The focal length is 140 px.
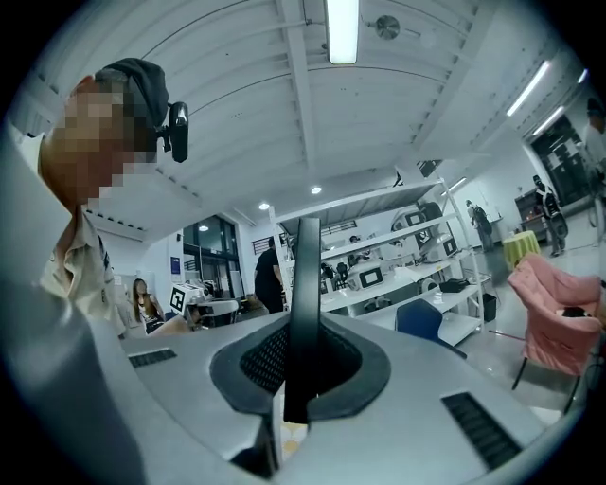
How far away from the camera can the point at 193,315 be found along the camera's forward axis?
271mm

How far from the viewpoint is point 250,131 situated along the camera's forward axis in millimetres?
1311

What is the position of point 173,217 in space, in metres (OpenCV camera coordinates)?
(-2.301, -0.439, 1.988)

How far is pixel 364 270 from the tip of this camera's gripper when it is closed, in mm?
1314

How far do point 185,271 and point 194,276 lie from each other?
41.2 cm

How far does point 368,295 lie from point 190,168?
249.2 centimetres

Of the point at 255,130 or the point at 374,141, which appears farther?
the point at 374,141

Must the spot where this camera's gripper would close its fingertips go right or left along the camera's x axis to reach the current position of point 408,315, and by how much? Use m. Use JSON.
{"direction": "right", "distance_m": 0.867}

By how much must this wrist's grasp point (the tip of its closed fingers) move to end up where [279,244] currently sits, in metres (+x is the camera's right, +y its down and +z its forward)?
(-0.205, -0.030, 1.125)

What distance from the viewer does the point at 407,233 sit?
1.126 meters

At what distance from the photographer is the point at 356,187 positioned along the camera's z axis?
6280 mm

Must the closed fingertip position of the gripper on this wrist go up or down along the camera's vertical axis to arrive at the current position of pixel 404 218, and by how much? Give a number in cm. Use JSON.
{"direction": "up", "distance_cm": 30.7}

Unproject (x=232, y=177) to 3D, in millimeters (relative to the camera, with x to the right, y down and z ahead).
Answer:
(-1084, -978, 1924)

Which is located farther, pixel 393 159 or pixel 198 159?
pixel 393 159

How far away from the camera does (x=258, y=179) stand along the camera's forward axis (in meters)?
2.067

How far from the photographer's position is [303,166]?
2021mm

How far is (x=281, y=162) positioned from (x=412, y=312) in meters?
2.366

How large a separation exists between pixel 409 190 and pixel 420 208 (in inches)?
10.95

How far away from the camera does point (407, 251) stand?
370.7 cm

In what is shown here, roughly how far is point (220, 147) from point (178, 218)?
62.31 inches

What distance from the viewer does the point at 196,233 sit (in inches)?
177.07

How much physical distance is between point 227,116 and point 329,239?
6.500 metres

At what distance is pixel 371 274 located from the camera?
1264mm

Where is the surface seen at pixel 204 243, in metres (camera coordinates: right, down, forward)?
(-3.824, 0.066, 4.815)

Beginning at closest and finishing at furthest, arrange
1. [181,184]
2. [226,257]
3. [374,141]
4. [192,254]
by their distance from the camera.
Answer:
[181,184], [374,141], [192,254], [226,257]

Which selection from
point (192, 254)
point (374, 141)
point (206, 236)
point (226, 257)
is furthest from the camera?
point (226, 257)
